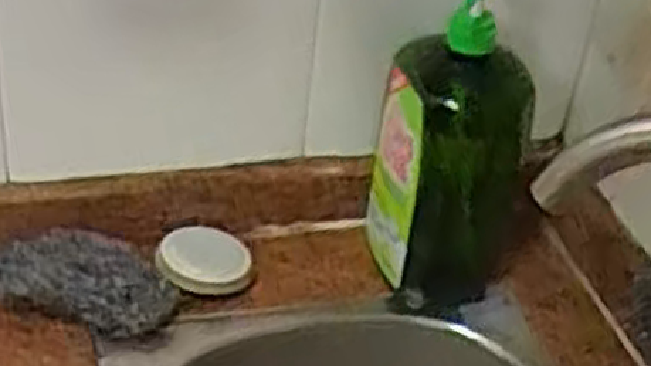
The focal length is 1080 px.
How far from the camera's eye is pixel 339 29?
111.5 centimetres

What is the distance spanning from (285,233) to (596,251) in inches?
10.74

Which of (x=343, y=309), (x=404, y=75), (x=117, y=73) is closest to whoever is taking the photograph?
(x=404, y=75)

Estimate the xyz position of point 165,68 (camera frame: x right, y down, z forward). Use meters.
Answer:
(-0.181, -0.129, 1.210)

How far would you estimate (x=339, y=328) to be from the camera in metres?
0.89

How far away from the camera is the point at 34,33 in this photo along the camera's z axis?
1.16m

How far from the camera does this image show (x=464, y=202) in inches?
35.51

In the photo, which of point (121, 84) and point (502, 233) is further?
point (121, 84)

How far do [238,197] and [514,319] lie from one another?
10.12 inches

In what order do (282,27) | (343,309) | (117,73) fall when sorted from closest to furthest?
(343,309) < (282,27) < (117,73)

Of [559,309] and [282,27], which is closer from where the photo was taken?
[559,309]

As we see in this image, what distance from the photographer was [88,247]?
865 millimetres

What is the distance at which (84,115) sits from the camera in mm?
1336

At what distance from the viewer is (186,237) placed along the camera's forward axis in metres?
0.93

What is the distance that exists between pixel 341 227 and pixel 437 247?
9.2cm

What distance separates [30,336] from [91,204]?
12.9 cm

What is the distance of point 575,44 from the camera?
3.246ft

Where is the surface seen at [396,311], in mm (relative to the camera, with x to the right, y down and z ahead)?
(60, 110, 927)

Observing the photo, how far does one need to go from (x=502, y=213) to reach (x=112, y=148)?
643 mm

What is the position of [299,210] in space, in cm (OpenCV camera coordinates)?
(-2.3, 2.5, 96.2)

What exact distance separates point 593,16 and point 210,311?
1.402ft

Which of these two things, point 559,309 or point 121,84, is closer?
point 559,309

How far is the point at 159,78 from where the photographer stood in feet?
4.06
